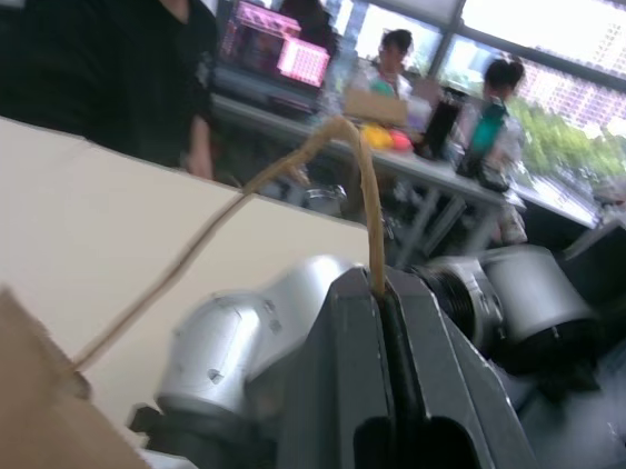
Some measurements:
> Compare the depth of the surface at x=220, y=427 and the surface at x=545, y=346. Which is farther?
surface at x=545, y=346
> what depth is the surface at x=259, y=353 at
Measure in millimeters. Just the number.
219
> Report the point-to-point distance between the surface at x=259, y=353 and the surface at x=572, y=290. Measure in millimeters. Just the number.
191
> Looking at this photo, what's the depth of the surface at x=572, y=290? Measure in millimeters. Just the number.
263
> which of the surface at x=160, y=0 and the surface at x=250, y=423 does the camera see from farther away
surface at x=160, y=0
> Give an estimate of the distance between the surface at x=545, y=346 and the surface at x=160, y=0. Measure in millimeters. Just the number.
928
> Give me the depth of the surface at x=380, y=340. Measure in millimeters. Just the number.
68
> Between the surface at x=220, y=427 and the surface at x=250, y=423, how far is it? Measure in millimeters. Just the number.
14
